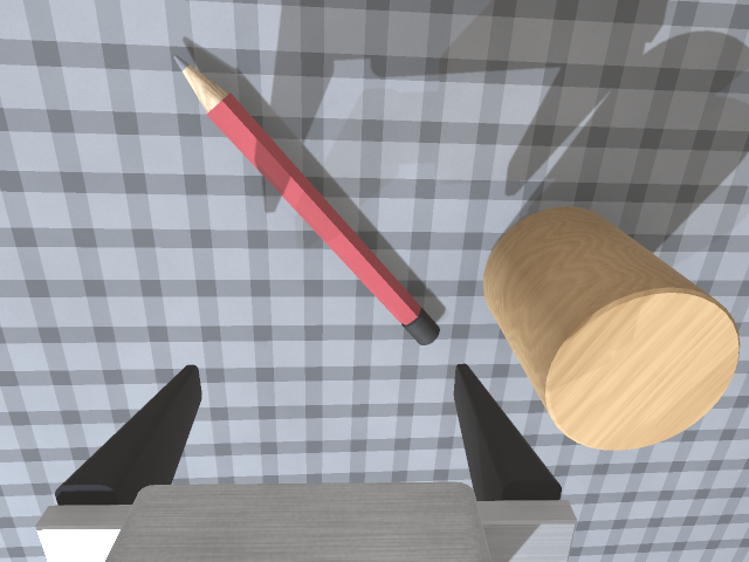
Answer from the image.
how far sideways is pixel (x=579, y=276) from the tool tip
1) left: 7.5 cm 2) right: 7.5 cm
2)

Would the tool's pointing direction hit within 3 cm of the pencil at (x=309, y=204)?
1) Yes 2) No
2)

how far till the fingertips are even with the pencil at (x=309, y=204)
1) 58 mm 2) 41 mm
2)

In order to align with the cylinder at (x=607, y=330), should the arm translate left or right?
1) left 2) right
2)

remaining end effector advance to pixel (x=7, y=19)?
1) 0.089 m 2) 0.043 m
2)

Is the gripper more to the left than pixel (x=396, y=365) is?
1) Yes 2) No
1)

